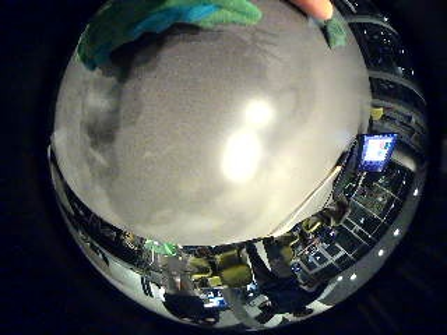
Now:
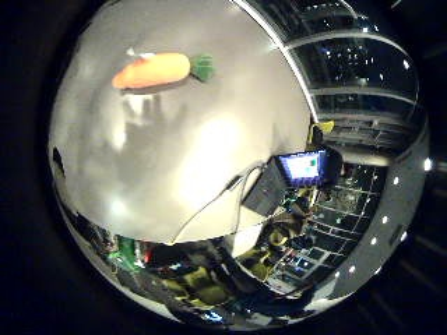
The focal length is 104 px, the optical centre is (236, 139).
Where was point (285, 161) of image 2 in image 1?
[367, 141]
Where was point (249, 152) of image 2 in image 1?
[352, 127]
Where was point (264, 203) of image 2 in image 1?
[342, 184]
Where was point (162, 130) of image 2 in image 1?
[321, 81]
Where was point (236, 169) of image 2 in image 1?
[345, 143]
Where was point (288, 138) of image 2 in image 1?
[363, 118]
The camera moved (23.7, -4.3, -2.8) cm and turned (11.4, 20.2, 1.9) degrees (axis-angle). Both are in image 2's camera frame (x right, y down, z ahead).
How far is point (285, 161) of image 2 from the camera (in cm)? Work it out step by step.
Same point in image 1: (367, 141)
Lens distortion: too large to triangulate
Depth by eye ≈ 44.2 cm
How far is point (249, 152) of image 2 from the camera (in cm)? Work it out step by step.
Same point in image 1: (352, 127)
Lens distortion: too large to triangulate
Depth by eye ≈ 37.5 cm
